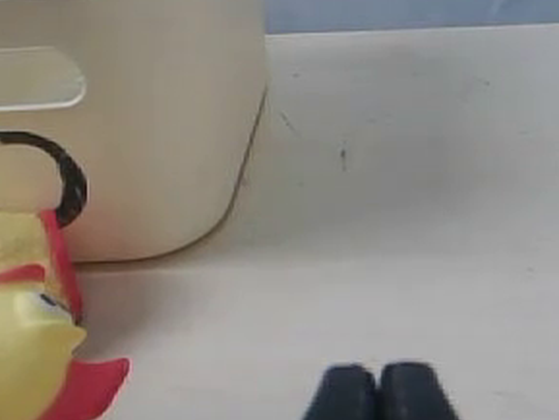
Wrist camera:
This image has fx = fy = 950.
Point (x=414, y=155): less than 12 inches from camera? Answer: No
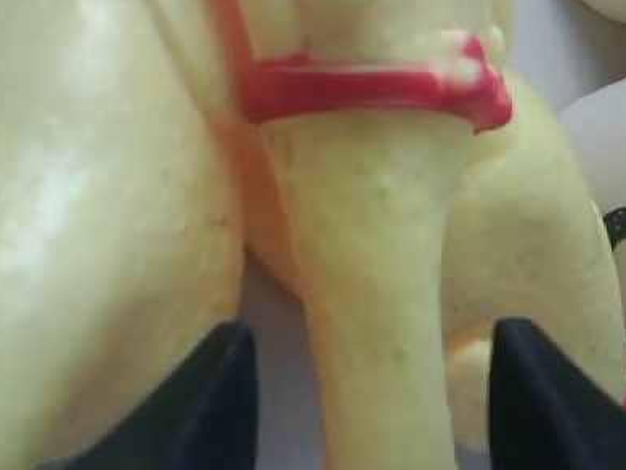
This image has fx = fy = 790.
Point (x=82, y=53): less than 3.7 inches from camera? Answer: No
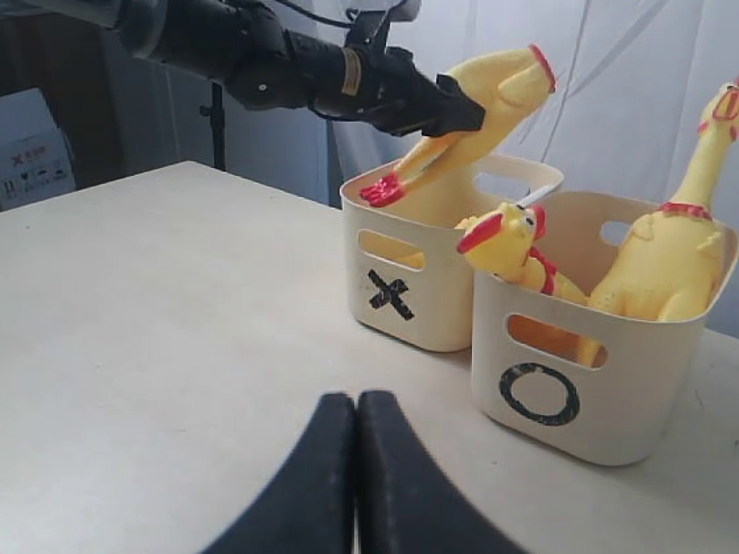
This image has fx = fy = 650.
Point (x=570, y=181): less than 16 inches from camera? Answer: No
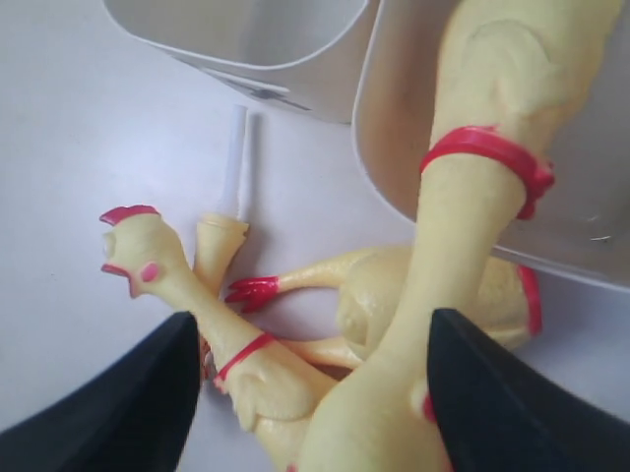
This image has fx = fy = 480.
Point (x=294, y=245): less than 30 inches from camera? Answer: Yes
